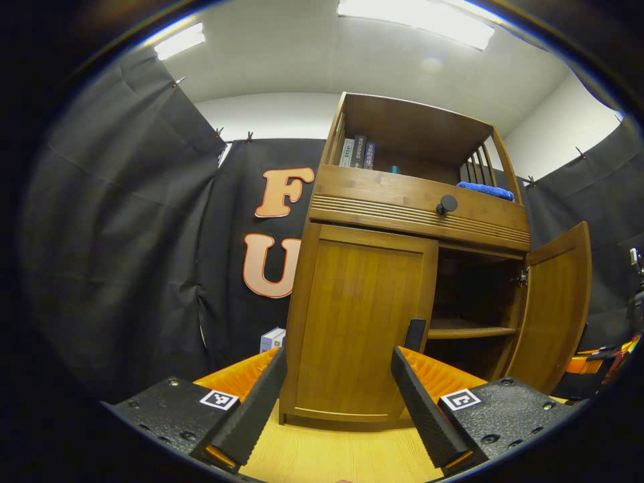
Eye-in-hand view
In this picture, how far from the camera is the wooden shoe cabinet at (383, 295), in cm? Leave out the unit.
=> 38.8
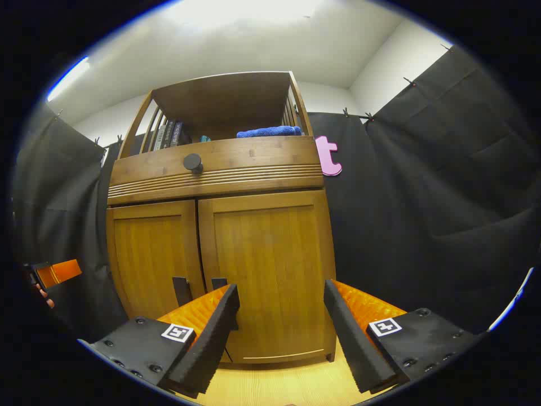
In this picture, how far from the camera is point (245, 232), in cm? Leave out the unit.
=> 35.7
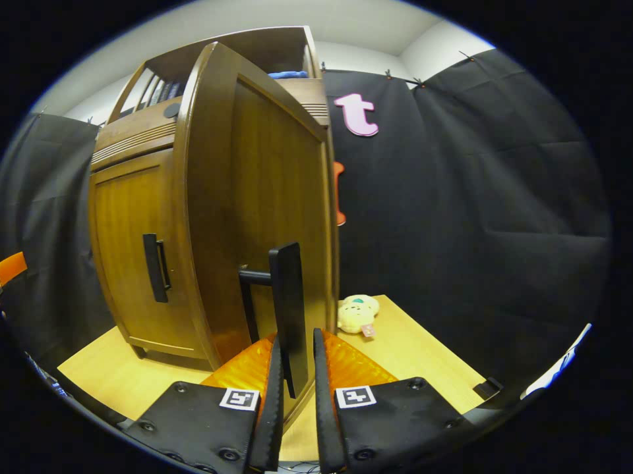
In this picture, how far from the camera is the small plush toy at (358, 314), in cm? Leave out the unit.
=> 63.6
